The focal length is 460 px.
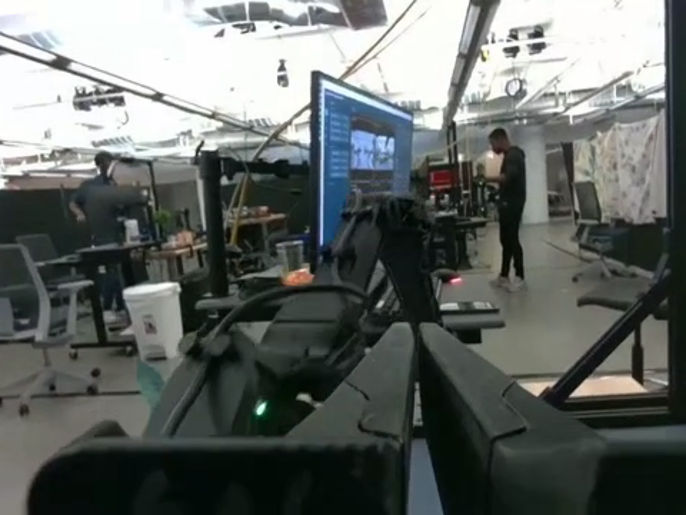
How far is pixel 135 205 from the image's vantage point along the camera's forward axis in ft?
15.150

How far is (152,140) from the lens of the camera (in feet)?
18.148

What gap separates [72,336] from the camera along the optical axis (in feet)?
11.103

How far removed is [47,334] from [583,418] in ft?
11.858

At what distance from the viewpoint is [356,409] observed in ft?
0.215

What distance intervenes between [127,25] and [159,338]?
2.773m

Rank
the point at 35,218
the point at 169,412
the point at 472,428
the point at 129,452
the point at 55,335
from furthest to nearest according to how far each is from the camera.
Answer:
1. the point at 35,218
2. the point at 55,335
3. the point at 169,412
4. the point at 472,428
5. the point at 129,452

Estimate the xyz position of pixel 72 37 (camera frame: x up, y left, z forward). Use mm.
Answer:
(1958, 2407, 4272)

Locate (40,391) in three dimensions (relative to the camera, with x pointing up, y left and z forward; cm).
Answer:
(-97.9, 220.4, 349.4)

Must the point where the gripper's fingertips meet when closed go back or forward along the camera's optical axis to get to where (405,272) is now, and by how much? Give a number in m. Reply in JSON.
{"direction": "forward", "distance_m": 0.461}

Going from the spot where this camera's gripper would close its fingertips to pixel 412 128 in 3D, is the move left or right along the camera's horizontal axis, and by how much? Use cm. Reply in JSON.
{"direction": "right", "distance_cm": 21.9}

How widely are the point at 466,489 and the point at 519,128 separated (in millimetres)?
5764

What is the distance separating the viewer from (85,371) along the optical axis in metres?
3.856

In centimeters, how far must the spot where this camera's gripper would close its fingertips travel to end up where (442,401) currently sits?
3.0

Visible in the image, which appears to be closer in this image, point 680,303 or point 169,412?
point 169,412

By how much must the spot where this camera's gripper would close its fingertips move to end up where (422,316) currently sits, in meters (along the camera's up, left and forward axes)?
(-0.059, -0.090, 0.506)

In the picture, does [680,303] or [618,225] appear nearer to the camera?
[680,303]

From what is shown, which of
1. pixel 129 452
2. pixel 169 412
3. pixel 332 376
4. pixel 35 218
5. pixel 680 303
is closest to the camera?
pixel 129 452

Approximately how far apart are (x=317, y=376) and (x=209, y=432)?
88 mm

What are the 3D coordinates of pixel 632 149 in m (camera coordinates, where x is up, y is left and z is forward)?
(1.126, -3.018, 4.614)

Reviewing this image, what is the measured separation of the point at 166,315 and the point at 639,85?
5.395 meters

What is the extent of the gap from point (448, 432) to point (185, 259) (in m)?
5.257

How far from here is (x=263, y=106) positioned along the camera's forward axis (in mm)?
5336

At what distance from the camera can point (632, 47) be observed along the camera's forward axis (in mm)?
4789

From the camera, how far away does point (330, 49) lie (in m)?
5.032

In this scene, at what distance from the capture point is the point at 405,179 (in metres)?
1.534

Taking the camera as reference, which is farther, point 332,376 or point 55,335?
point 55,335
